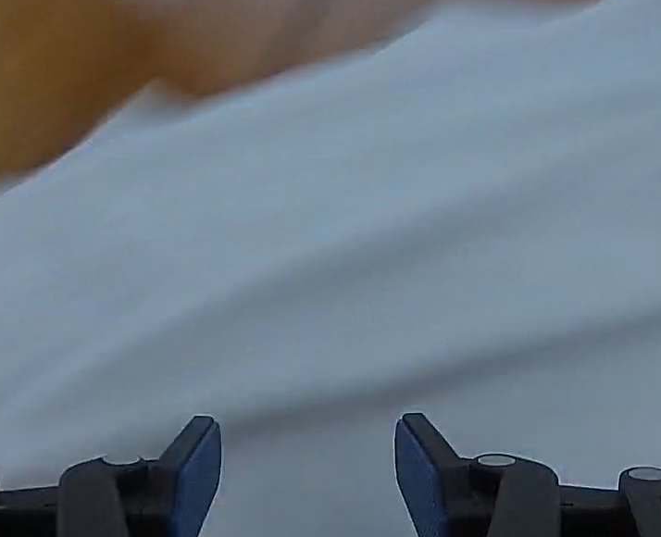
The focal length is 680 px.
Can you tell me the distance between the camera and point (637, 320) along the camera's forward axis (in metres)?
0.201

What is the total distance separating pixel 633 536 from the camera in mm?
77

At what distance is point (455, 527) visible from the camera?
9.0 cm

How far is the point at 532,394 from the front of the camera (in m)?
0.198

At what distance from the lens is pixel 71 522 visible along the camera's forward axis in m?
0.075

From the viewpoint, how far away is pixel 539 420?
193mm
